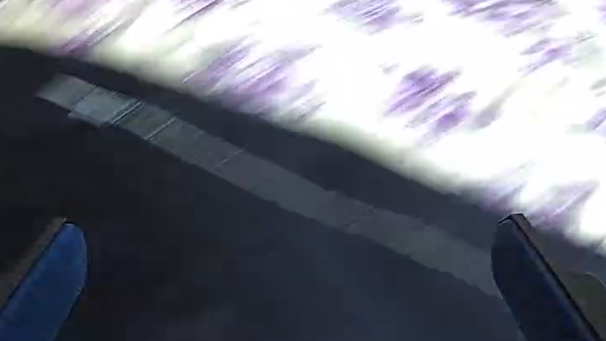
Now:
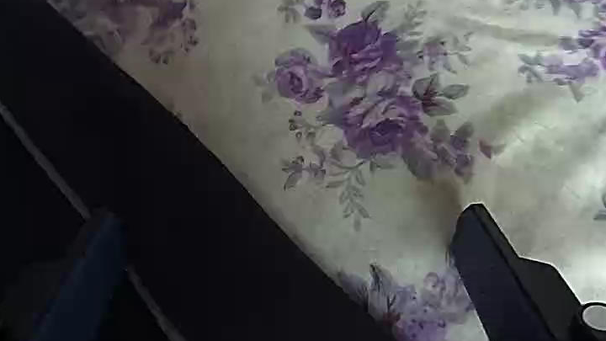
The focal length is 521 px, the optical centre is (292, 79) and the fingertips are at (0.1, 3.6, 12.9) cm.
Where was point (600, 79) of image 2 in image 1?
[549, 65]
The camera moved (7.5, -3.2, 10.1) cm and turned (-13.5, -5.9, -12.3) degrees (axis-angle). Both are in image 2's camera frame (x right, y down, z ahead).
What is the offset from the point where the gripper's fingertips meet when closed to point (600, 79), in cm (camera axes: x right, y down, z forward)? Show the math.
Match in image 1: (549, 65)
Lens distortion: too large to triangulate
Depth by eye ~ 13.6 cm
Right of the camera ~ 9.2 cm
Down from the camera ~ 0.0 cm
Offset = (right, down, depth) - fingertips = (9.2, 0.0, 13.6) - (0.1, 3.6, 12.9) = (9.1, -3.6, 0.7) cm
If I closed now, would that point be between the fingertips? no
